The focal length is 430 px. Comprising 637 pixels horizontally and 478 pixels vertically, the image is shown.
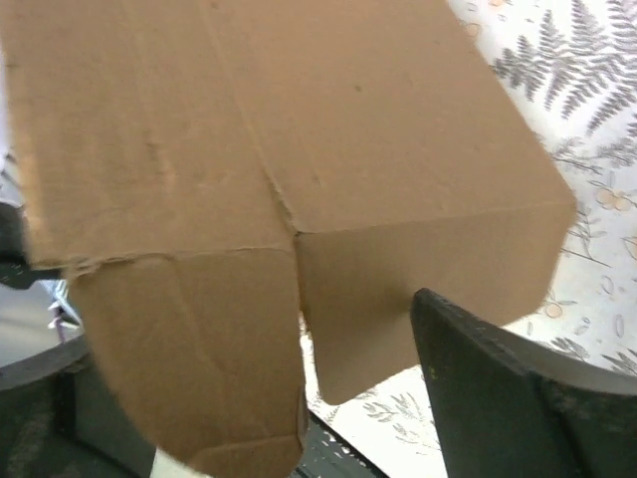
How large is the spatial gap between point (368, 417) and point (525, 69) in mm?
278

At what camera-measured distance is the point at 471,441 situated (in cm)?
9.5

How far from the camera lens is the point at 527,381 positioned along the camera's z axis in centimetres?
7.2

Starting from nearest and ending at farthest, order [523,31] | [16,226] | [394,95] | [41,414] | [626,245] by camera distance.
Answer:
[41,414] < [394,95] < [626,245] < [523,31] < [16,226]

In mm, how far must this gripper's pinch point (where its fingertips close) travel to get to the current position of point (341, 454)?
251

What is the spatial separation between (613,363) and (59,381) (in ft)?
0.972

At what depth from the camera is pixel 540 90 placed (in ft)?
0.965

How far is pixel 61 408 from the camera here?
67mm

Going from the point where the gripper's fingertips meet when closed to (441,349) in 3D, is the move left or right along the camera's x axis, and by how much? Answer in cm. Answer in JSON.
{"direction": "right", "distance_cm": 3.9}

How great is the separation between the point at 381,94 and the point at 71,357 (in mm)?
126

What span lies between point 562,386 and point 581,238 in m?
0.247

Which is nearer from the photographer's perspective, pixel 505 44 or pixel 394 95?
pixel 394 95

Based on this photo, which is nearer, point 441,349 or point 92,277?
point 92,277

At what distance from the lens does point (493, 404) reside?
0.084 m

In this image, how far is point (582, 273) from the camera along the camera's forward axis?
273 mm

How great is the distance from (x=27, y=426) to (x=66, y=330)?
1.944 ft

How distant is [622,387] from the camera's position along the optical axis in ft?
0.209

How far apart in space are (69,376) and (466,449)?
0.276 feet

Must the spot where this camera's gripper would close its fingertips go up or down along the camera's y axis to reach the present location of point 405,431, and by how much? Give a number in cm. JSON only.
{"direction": "down", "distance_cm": 12.4}

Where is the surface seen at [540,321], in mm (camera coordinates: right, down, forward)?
(144, 53, 283)

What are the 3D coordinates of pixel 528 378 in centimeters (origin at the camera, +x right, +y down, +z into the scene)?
(3.5, 2.3, 7.2)

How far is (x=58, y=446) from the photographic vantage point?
6.7 centimetres

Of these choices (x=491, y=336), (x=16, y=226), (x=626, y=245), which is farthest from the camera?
(x=16, y=226)

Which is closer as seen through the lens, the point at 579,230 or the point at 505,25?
the point at 579,230

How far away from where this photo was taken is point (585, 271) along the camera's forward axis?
272 millimetres

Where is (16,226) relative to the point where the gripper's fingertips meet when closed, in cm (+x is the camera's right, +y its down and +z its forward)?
(-32.4, -3.4, 30.5)

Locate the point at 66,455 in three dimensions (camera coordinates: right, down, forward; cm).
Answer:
(-4.2, 3.6, 6.9)
